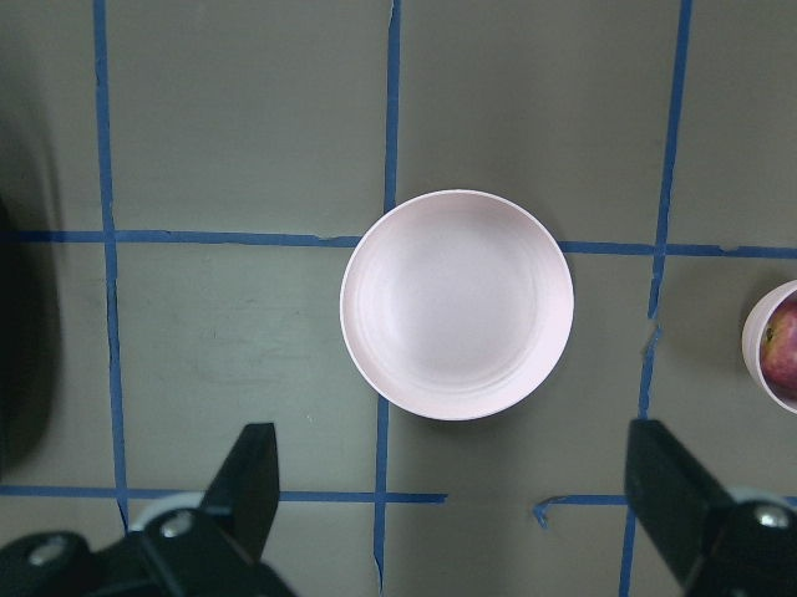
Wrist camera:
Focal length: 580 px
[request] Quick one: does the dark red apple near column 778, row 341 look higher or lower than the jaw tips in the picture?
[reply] Higher
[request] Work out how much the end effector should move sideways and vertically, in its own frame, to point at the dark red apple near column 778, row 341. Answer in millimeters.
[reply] 293 millimeters right, 67 millimeters down
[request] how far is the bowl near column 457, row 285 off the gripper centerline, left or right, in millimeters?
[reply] 23 millimeters right
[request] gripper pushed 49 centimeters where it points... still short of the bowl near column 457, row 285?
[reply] No
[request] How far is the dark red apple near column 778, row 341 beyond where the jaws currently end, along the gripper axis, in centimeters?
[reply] ~32.9 centimeters
